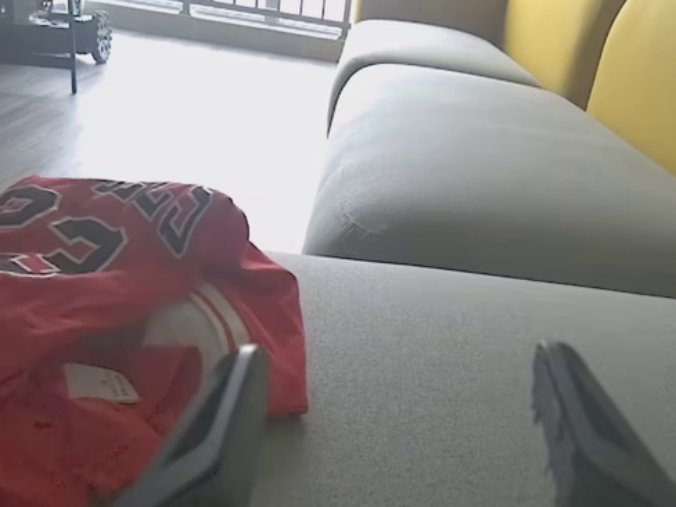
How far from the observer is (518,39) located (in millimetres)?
2231

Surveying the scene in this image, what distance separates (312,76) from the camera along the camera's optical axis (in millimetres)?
2915

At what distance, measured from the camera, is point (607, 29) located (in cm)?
160.2

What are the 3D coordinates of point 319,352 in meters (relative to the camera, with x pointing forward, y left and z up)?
(0.390, 0.010, -0.057)

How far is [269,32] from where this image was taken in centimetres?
336.5

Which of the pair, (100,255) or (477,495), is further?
(100,255)

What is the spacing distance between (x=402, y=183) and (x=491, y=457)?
0.487 metres

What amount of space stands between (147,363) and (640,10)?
138.4 centimetres

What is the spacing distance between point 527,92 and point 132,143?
1.054 m

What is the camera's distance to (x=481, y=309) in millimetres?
458

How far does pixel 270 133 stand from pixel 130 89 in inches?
23.70

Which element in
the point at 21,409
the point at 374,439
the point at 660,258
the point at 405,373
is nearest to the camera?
the point at 21,409

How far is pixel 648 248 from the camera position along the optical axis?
2.384 feet

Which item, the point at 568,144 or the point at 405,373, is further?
the point at 568,144

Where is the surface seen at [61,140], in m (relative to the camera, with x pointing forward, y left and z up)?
(1.817, 0.714, 0.293)

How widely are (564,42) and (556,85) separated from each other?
114 mm

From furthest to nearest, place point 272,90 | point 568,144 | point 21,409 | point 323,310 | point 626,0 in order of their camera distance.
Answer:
point 272,90 > point 626,0 > point 568,144 > point 323,310 > point 21,409

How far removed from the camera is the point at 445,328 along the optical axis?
426mm

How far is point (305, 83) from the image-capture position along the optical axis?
280.6cm

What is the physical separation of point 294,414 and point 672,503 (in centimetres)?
27.6

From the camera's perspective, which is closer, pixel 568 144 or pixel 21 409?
pixel 21 409

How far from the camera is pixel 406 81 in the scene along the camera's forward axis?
1361 mm

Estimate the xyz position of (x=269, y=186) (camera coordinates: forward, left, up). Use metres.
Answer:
(1.718, 0.169, 0.167)
